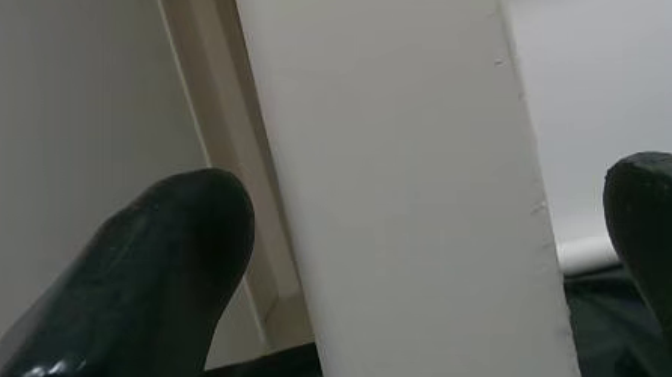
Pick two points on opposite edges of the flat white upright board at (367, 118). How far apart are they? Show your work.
Physical span ≈ 4.6 cm
Endpoints: (269, 139), (522, 87)
Apparent span = sqrt((522 - 269)^2 + (139 - 87)^2) = 258 px
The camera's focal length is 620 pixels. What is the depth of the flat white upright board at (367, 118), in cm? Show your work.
Distance = focal length * physical span / apparent span = 620 * 4.6 / 258 = 11.1 cm
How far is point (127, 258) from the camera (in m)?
0.067
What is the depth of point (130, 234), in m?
0.072
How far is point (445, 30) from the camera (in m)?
0.109
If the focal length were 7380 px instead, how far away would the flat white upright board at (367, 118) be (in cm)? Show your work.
Distance = focal length * physical span / apparent span = 7380 * 4.6 / 258 = 131.6 cm
